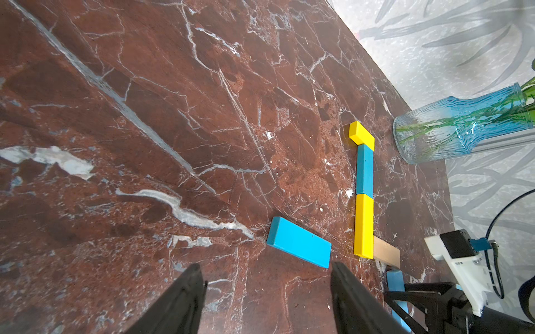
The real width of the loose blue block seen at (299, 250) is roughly 3.0 centimetres.
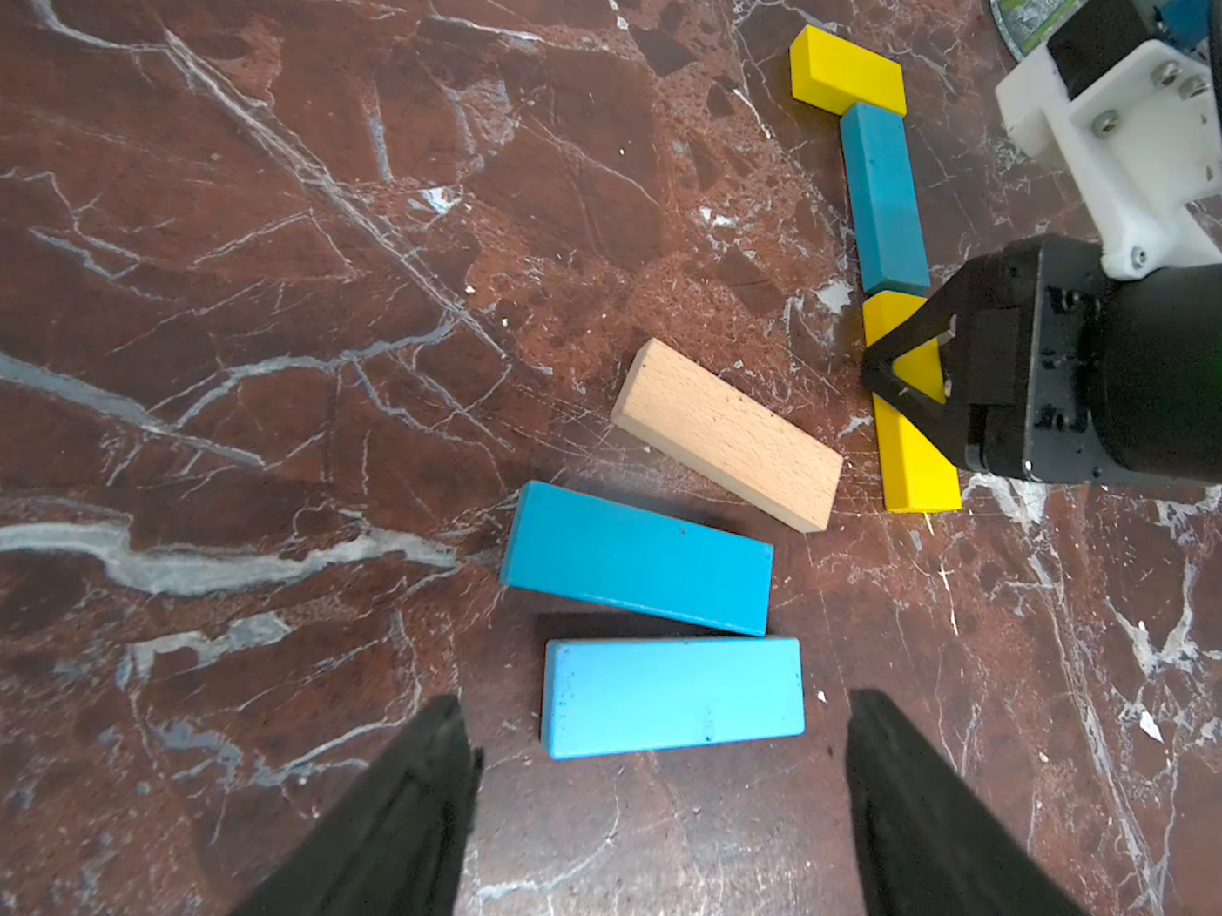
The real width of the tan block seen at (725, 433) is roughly 3.3 centimetres.
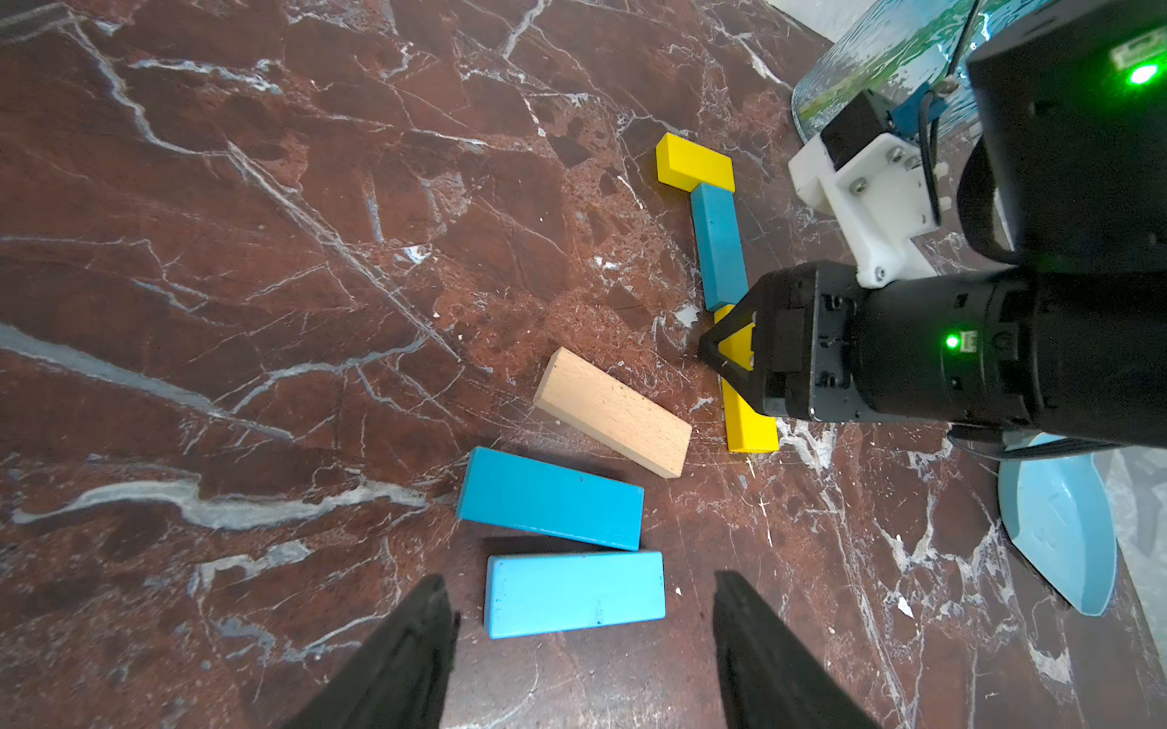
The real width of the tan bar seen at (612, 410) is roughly 3.2 centimetres.
